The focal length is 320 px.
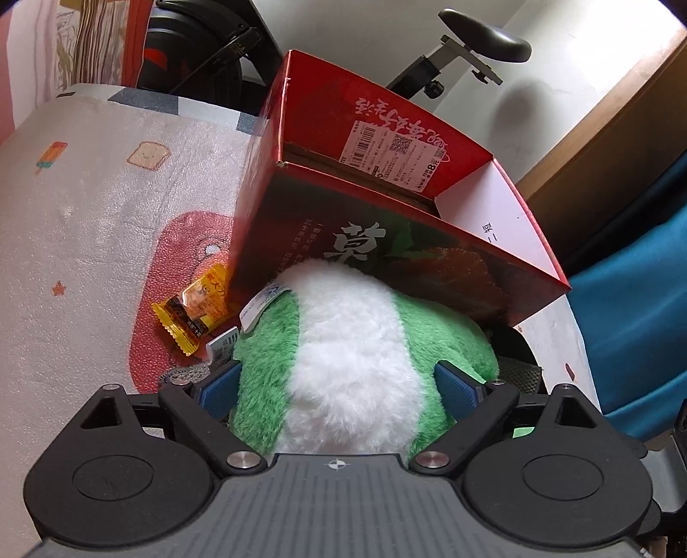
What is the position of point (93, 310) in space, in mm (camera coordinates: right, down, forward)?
(-177, 14, 180)

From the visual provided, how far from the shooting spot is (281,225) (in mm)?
161

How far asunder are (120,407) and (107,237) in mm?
204

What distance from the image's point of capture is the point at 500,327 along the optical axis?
0.939ft

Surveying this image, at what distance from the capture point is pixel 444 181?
0.399m

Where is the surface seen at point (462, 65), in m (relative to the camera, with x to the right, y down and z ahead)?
(0.422, -0.780, 0.850)

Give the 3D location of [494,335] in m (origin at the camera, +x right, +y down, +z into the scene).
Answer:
(0.152, 0.043, 0.288)

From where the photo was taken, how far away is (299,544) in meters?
0.037

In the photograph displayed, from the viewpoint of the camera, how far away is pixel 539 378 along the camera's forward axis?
10.41 inches

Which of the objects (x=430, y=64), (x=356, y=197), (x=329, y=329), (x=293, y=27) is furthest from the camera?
(x=293, y=27)

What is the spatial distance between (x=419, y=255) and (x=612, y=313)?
0.571m

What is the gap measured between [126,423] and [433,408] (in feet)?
0.343

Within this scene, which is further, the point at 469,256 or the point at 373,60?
the point at 373,60

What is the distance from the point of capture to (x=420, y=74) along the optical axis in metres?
0.653

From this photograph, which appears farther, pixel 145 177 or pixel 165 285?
pixel 145 177

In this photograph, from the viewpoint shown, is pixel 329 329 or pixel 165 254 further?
pixel 165 254

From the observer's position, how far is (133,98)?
30.4 centimetres

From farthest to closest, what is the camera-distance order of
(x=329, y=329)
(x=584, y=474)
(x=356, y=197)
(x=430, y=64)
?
1. (x=430, y=64)
2. (x=356, y=197)
3. (x=329, y=329)
4. (x=584, y=474)

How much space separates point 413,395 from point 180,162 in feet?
1.025

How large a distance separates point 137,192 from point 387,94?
27.3cm

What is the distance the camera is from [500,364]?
0.280 meters

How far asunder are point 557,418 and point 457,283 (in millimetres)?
153

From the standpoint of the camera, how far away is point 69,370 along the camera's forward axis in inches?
5.99
